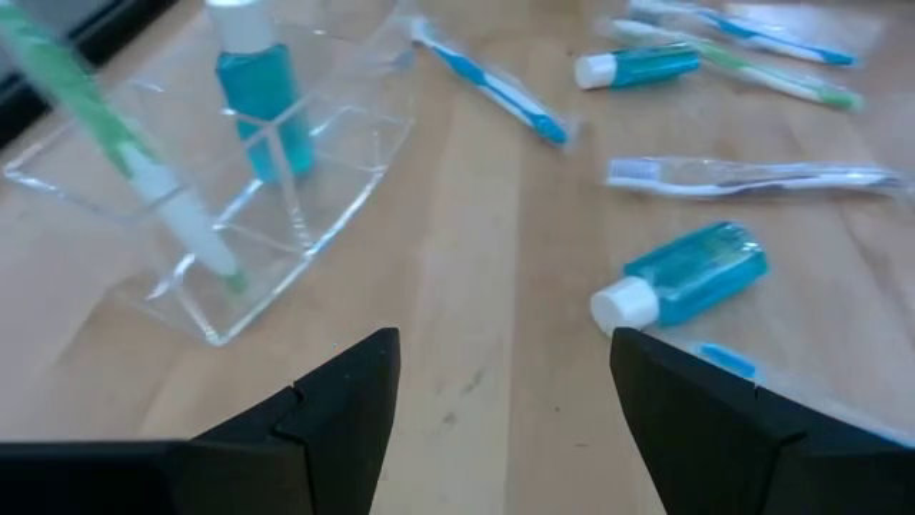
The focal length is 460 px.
[request] If the white cap at column 625, row 305 and the small blue bottle at column 265, row 108 are sorted by x with reverse=False, which ends up last, the small blue bottle at column 265, row 108 or the white cap at column 625, row 305?
[A] the white cap
[B] the small blue bottle
[reply] A
[request] If the picture were reflected across its vertical centre line, is the small blue bottle at column 265, row 108 then to the left or right of the white cap at column 625, row 305?
[A] right
[B] left
[reply] A
